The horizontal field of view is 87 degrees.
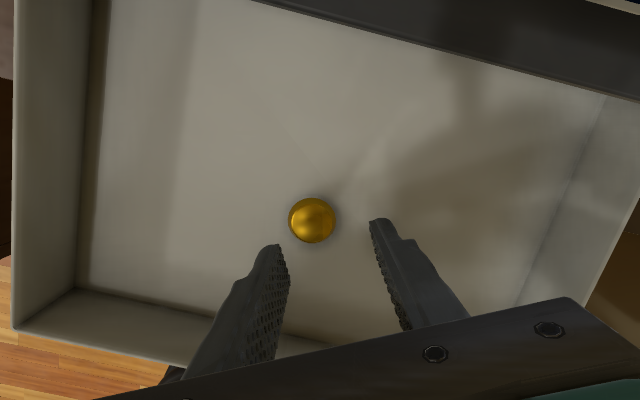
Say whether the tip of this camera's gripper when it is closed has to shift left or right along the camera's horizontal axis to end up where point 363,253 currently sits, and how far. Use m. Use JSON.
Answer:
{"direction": "right", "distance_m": 0.025}

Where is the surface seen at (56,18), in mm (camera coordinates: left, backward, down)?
(134, -171, -92)

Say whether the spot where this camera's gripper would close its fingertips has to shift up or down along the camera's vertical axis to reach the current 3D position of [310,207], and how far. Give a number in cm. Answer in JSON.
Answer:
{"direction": "up", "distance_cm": 2.4}

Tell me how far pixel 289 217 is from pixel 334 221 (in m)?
0.029

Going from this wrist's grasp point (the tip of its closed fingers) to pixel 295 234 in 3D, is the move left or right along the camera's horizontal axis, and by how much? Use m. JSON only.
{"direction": "left", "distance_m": 0.021}

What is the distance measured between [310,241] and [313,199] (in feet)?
0.090

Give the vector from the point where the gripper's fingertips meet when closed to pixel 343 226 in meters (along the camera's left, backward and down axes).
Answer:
(-0.011, -0.040, -0.011)

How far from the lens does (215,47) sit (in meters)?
0.197

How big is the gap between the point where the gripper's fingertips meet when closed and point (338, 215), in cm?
4.3

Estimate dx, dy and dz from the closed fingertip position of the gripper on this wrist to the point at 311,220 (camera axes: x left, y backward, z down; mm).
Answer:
(10, -32, -15)

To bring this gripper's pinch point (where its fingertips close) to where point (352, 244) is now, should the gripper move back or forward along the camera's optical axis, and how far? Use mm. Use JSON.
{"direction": "forward", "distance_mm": 43}

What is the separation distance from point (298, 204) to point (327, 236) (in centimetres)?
2.8

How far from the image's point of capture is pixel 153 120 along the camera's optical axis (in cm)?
20.8

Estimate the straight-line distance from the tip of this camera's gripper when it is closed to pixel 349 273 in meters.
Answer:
0.055

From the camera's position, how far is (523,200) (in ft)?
0.712

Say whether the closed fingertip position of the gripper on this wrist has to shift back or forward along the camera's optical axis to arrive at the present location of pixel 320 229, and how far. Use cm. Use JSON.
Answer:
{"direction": "forward", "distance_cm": 3.3}

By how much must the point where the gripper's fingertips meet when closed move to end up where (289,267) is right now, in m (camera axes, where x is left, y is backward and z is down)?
(0.026, -0.048, 0.018)

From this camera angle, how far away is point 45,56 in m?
0.170

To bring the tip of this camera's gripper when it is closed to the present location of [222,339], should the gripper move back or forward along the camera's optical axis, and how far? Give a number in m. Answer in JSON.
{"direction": "back", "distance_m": 0.079}

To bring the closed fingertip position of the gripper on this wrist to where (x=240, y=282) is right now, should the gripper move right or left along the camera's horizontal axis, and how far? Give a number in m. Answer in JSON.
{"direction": "left", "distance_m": 0.039}
